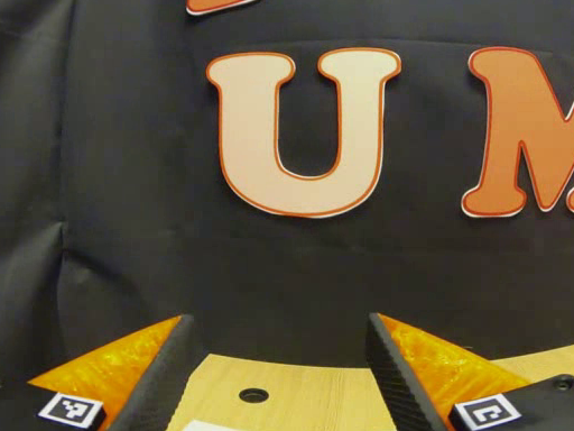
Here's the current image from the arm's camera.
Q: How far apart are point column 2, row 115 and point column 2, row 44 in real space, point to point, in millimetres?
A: 156 mm.
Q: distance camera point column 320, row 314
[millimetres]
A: 673 mm.
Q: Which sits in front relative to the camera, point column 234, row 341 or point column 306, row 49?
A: Point column 306, row 49.
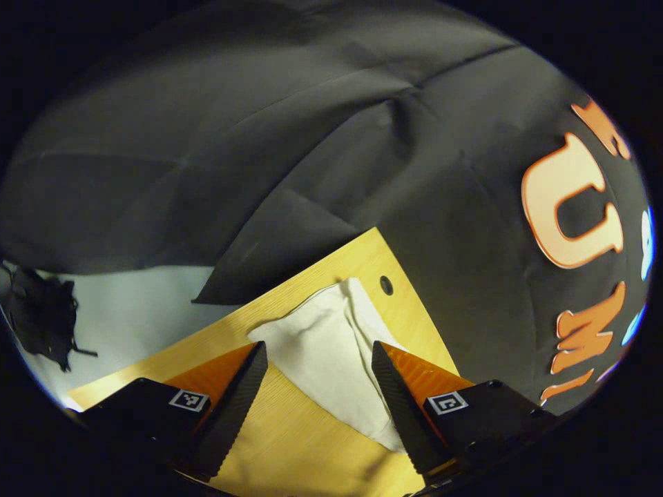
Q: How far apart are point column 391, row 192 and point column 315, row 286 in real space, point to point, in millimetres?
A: 273 mm.
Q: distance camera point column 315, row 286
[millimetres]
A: 322 mm.
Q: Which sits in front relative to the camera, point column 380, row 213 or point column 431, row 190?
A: Point column 431, row 190.
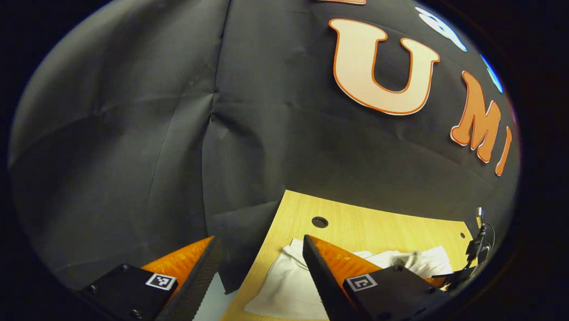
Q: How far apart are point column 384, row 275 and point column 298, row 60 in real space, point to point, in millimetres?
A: 416 mm.
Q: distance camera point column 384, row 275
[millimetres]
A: 60 mm.
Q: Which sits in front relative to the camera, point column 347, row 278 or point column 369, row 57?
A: Point column 347, row 278.
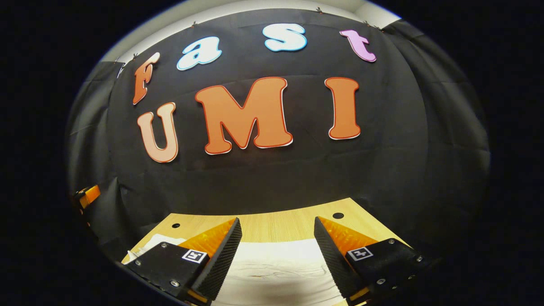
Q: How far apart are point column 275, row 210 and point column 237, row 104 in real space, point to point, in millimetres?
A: 604 mm.
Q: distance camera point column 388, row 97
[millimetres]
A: 572 mm.
